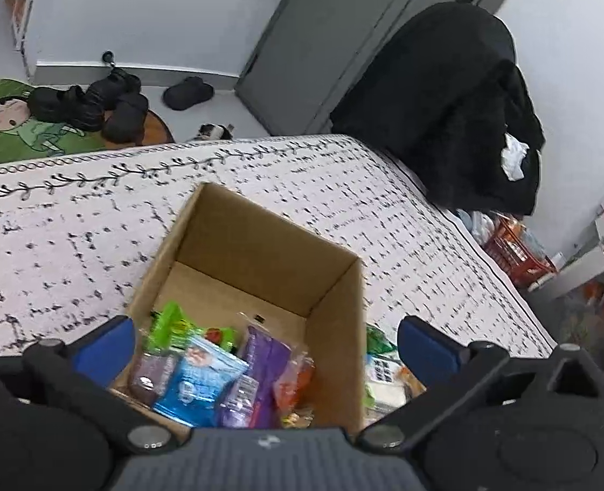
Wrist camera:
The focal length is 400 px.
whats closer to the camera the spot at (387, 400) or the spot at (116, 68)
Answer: The spot at (387, 400)
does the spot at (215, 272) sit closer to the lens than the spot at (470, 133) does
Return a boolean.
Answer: True
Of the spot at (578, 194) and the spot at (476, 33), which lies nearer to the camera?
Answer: The spot at (476, 33)
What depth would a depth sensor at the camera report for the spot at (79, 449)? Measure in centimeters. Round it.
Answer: Roughly 5 cm
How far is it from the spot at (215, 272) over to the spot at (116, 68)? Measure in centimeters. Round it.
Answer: Roughly 115 cm
